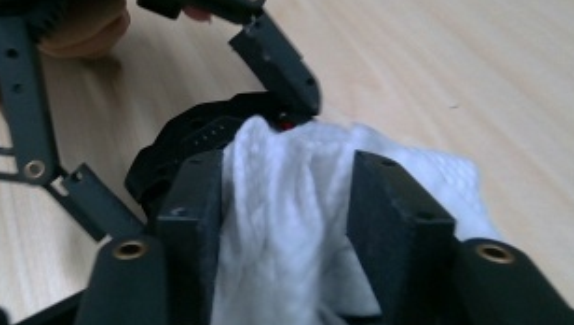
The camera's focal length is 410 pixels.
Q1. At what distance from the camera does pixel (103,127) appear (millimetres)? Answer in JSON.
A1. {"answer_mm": 183}

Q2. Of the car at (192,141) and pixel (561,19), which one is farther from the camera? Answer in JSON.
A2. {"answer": "pixel (561,19)"}

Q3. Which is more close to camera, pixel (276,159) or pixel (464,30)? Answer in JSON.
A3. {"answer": "pixel (276,159)"}

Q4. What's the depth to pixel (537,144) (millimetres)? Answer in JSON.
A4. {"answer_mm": 189}

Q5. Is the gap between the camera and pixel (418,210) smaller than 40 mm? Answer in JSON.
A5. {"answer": false}

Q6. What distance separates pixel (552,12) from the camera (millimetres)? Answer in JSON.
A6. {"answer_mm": 245}

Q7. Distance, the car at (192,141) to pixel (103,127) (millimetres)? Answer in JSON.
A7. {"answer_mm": 75}

